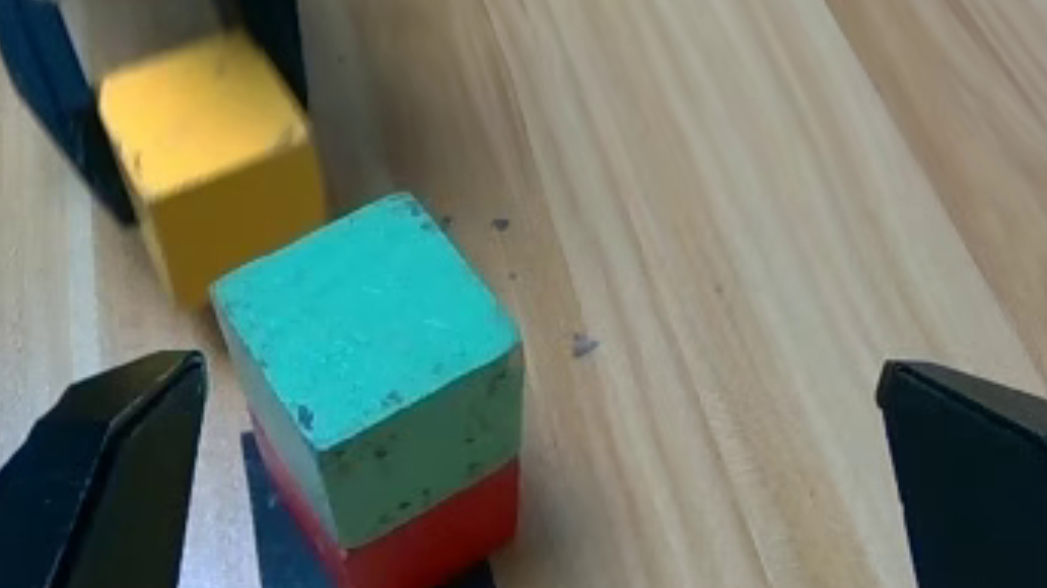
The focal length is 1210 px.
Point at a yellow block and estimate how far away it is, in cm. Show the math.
Location: (205, 126)
Endpoints: (135, 195), (307, 135)
Size in the image = sqrt((307 - 135)^2 + (195 - 135)^2) = 182 px
Physical size: about 4.0 cm
Depth = focal length * physical size / size in the image = 1210 * 4.0 / 182 = 26.6 cm
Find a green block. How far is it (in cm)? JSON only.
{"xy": [375, 354], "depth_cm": 20.2}
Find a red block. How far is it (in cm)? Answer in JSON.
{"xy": [381, 577], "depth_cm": 23.6}
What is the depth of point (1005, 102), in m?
0.332
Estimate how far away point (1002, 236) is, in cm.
30.5
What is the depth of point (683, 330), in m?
0.293
